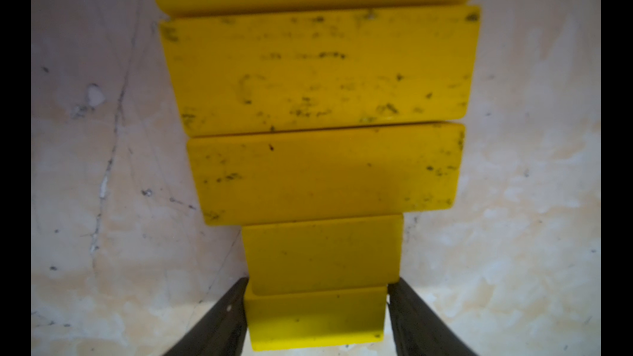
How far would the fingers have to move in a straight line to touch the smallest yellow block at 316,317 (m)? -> 0.012m from the fingertips.
